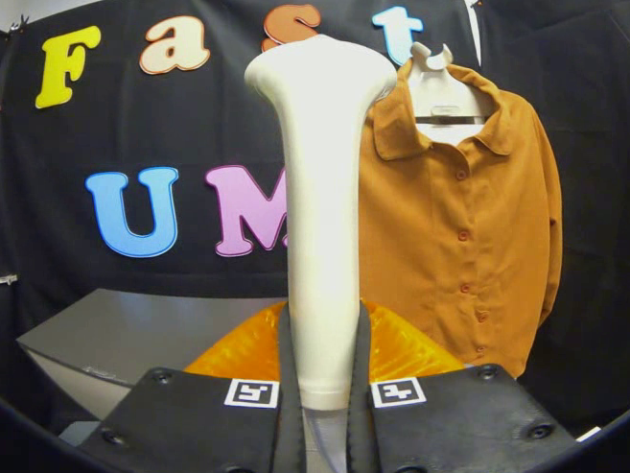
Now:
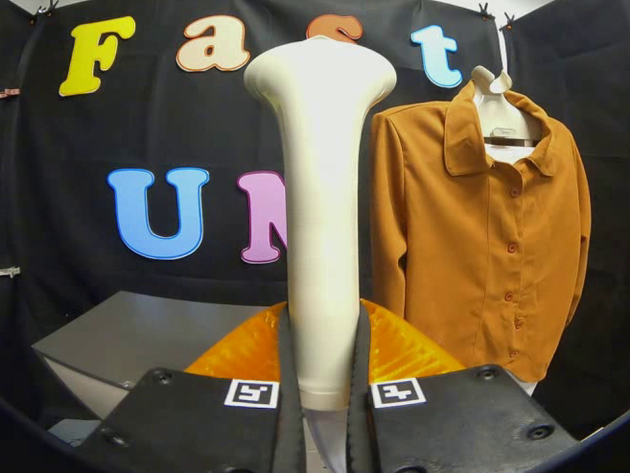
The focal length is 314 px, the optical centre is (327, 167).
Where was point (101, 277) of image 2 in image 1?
[88, 278]
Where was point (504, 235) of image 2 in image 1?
[452, 222]
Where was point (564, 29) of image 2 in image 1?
[534, 1]
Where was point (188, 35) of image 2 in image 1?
[149, 38]
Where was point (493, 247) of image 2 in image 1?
[440, 235]
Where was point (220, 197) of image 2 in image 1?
[190, 193]
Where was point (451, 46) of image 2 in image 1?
[416, 26]
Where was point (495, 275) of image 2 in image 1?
[446, 266]
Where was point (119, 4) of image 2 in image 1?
[84, 14]
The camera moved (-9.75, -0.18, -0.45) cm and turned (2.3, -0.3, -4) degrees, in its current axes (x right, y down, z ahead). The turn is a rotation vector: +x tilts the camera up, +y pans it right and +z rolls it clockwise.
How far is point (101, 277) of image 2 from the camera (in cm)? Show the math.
Match in image 1: (88, 278)
Lens distortion: too large to triangulate
Depth by eye ≈ 76.4 cm
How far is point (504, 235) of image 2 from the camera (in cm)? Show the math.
Match in image 1: (452, 222)
Lens distortion: too large to triangulate
Depth by eye ≈ 41.7 cm
